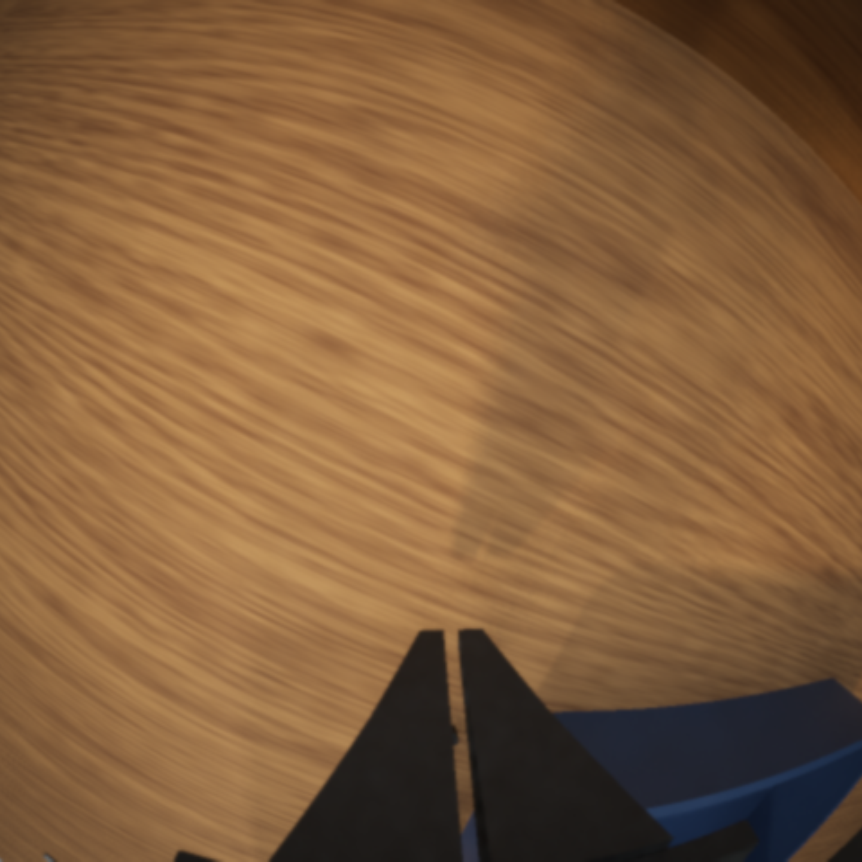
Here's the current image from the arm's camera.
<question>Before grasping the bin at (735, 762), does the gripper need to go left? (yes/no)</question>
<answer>no</answer>
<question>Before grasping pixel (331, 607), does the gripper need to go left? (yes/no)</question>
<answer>yes</answer>
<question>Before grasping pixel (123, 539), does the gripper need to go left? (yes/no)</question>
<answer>yes</answer>
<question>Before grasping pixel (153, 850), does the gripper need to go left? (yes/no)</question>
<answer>yes</answer>
